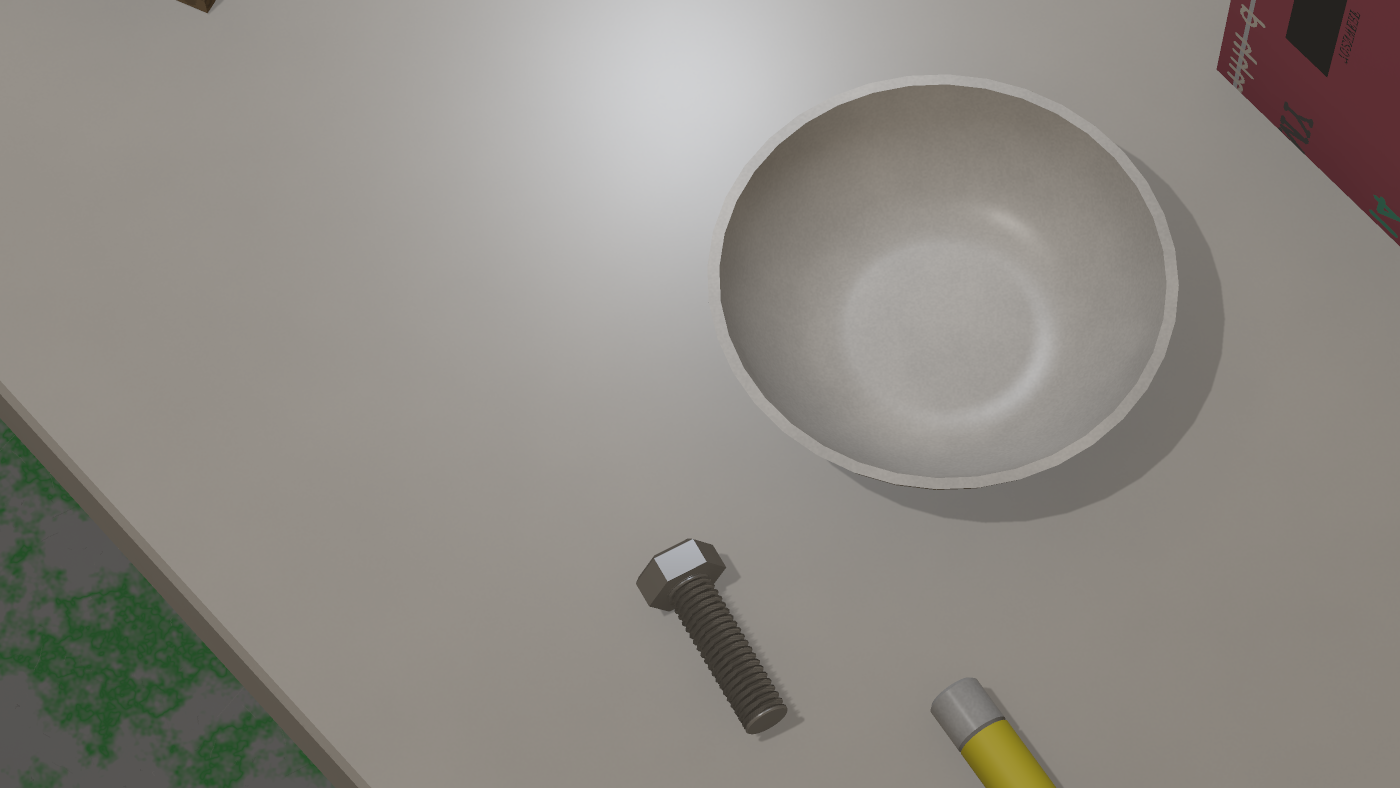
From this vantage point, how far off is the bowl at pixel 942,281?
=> From the viewpoint of this photo, the bowl at pixel 942,281 is 95.7 cm away.
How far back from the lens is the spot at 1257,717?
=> The range from the camera to the spot at 1257,717 is 90.7 cm.
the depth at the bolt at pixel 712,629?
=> In this image, the depth of the bolt at pixel 712,629 is roughly 90.3 cm.
